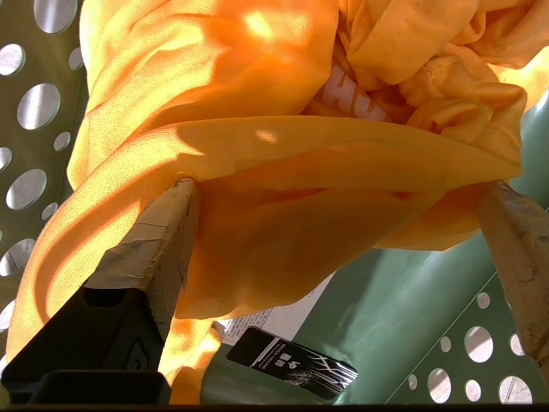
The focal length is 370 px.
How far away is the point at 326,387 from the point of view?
0.908ft

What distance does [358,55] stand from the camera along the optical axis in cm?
12.8

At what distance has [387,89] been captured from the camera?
5.57 inches

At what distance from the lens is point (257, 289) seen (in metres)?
0.138

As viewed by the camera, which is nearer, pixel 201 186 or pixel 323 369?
pixel 201 186

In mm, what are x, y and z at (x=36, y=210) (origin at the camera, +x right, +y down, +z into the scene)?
(-105, 2, 175)

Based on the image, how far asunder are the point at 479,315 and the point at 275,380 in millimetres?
153

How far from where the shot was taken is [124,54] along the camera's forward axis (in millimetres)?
143

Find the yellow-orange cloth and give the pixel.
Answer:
(284, 171)

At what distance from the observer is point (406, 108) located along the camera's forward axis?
14.2 centimetres

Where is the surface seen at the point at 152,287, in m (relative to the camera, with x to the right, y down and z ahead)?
(-0.029, 0.020, 0.093)

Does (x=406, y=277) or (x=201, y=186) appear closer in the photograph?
(x=201, y=186)

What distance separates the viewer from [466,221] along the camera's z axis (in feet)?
0.432

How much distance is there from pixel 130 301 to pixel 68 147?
11.7 cm

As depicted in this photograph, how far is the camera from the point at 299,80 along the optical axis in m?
0.135

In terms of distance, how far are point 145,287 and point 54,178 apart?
0.115m

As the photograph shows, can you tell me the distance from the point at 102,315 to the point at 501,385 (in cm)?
20.0

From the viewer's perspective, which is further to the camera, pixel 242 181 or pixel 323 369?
pixel 323 369
